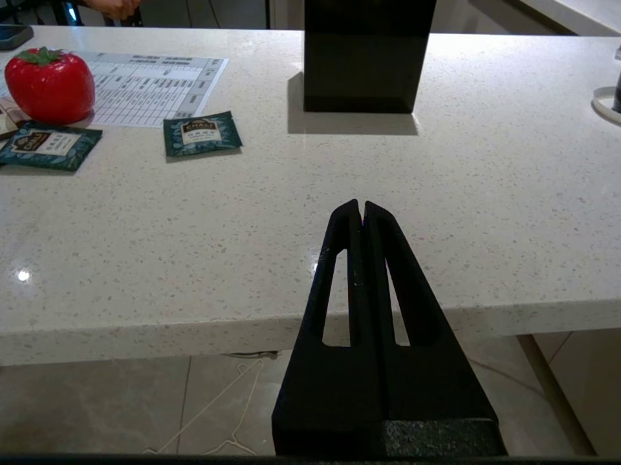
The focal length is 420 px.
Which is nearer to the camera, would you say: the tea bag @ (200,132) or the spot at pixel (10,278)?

The spot at pixel (10,278) is in front.

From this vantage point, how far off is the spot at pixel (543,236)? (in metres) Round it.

The camera is 0.34 metres from the spot at pixel (543,236).

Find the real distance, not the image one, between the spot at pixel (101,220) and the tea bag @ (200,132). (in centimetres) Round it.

Around 14 centimetres, point to point.

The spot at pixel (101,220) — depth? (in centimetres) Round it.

Approximately 34 centimetres.

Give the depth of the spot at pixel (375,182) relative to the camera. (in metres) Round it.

About 0.39 metres.

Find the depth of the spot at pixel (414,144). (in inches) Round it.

Maybe 17 inches.

